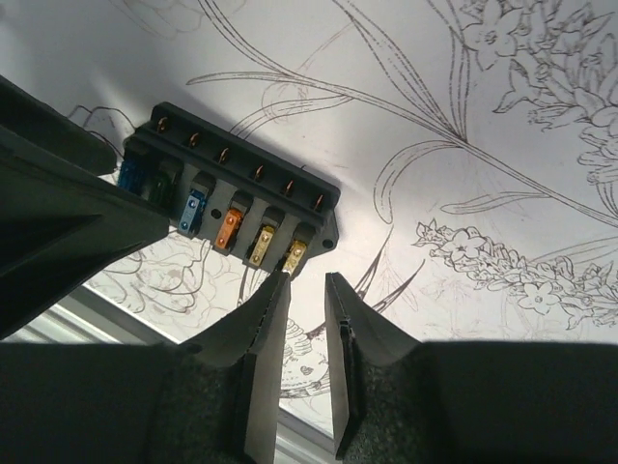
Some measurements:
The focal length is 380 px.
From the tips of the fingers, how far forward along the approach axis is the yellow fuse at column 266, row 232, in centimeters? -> 2.5 cm.
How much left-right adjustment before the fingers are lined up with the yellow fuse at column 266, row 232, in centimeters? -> About 1.4 cm left.
